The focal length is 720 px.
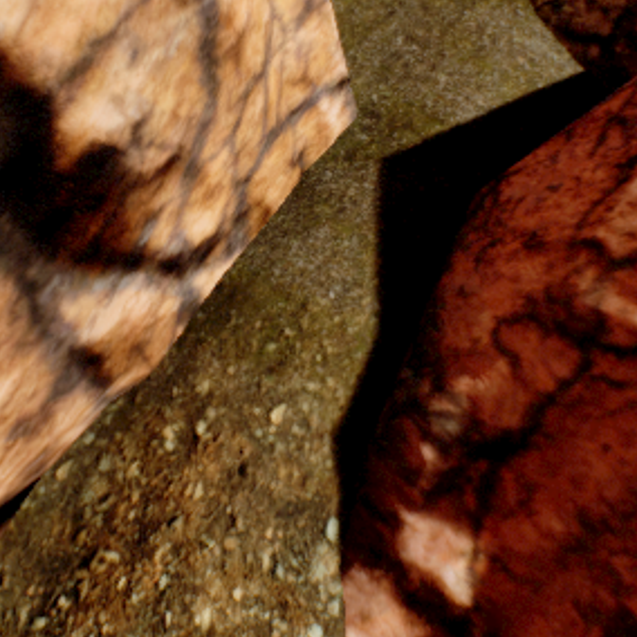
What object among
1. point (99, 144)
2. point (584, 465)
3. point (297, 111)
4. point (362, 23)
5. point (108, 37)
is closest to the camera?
point (108, 37)

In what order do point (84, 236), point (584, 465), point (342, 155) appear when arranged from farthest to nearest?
point (342, 155)
point (584, 465)
point (84, 236)

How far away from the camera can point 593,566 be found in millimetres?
6300

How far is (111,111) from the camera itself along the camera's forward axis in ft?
16.8

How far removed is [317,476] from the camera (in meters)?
7.29

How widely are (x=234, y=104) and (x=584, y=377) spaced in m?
4.00

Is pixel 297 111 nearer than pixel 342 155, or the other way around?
pixel 297 111

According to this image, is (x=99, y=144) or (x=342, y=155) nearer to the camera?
(x=99, y=144)

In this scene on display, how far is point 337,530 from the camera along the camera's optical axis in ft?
23.4

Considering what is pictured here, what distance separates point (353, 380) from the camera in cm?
770

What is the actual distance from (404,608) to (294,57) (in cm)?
544

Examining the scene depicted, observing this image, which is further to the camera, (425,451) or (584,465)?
(425,451)

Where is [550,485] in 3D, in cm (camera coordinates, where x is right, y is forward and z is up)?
(188, 638, -128)

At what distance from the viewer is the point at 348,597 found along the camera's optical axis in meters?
6.96

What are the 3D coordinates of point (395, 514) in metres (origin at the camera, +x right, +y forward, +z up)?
(0.67, 6.94, -1.66)

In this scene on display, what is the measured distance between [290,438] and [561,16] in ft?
22.5

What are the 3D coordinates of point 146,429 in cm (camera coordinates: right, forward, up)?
(-182, 784, -109)

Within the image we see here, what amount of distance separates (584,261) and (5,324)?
16.4 feet

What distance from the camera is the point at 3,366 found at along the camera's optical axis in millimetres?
5668

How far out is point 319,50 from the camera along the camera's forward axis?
7925 mm

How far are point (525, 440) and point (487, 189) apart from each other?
3.10 meters

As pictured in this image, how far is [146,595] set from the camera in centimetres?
697

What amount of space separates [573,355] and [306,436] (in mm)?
2647
